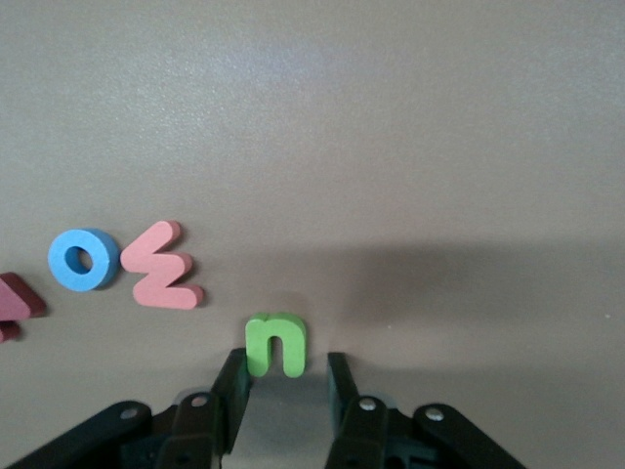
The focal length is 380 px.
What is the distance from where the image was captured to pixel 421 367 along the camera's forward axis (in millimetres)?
154

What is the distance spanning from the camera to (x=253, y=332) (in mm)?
149

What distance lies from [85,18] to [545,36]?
0.570 ft

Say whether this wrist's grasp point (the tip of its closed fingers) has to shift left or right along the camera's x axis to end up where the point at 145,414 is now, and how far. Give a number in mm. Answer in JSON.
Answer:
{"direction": "left", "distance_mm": 40}

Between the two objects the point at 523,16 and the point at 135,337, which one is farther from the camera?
the point at 135,337

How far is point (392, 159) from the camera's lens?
0.145 m

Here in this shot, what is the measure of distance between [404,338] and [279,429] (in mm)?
66

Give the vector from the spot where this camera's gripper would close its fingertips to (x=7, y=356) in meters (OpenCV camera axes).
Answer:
(-0.124, -0.007, 0.001)

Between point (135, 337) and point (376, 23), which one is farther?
point (135, 337)

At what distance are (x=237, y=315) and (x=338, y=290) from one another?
0.140ft

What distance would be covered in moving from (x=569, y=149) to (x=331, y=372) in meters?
0.122

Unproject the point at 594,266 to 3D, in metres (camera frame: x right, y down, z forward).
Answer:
(0.108, 0.012, 0.145)

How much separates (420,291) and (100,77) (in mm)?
152

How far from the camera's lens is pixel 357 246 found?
0.150 m

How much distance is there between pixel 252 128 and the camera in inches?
5.77

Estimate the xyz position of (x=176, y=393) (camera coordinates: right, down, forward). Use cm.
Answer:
(-6.0, 6.8, 16.2)

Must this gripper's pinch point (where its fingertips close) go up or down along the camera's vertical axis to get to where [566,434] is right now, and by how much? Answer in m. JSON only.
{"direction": "down", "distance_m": 0.022}

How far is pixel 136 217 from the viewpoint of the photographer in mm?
154

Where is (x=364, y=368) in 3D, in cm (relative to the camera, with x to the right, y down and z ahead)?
(2.1, 5.5, 15.6)

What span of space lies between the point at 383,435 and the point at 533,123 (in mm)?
121

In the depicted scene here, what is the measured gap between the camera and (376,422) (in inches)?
4.23

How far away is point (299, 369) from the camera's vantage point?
0.490ft

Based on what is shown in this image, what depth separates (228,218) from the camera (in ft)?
0.497

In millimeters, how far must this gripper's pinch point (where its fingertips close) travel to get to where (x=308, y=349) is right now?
17
